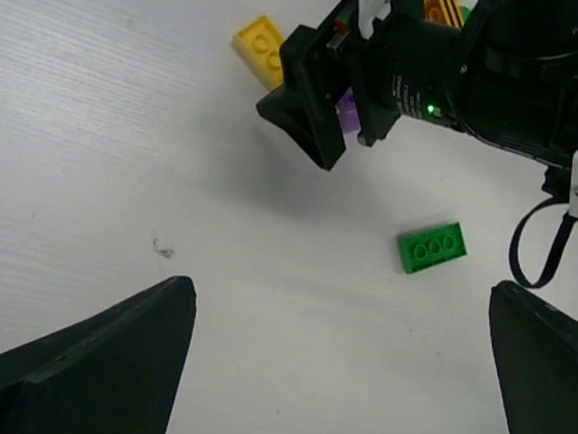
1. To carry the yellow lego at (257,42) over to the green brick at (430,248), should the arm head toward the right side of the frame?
yes
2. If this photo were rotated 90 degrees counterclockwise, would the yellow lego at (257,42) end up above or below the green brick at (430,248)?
below
